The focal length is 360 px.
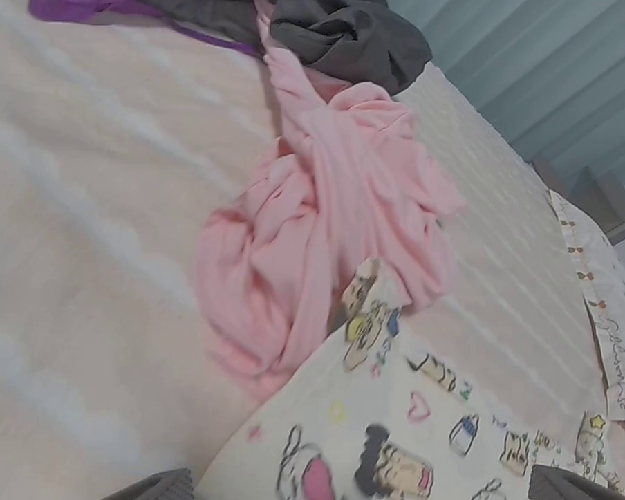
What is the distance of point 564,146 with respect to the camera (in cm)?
131.2

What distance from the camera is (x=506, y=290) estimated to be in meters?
0.414

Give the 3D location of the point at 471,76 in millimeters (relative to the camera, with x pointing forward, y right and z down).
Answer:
(1254, 594, -690)

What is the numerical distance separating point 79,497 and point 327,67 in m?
0.357

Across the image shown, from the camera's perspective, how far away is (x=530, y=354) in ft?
1.190

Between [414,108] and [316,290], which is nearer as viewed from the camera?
[316,290]

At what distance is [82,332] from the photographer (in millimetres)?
140

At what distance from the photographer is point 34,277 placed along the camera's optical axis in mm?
139

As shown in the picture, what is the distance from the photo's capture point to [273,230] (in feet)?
0.624

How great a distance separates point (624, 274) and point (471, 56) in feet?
3.094

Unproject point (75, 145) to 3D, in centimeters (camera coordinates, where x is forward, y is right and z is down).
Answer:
(18.6, -13.4, -6.1)

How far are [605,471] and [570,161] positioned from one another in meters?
1.466

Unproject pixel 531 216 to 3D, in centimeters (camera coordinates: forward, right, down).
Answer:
(72.7, 49.1, -8.7)

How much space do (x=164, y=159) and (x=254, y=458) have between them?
177 mm

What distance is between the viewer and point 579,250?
76.8 cm

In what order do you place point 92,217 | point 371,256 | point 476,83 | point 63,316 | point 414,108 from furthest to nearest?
point 476,83
point 414,108
point 371,256
point 92,217
point 63,316

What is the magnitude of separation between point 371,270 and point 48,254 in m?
0.167

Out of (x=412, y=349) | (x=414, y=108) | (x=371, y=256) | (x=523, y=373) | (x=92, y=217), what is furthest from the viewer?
(x=414, y=108)

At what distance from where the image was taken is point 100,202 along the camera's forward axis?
0.178 m

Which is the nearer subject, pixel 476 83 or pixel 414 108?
pixel 414 108

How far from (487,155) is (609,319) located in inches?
17.86

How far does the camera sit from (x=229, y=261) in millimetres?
197
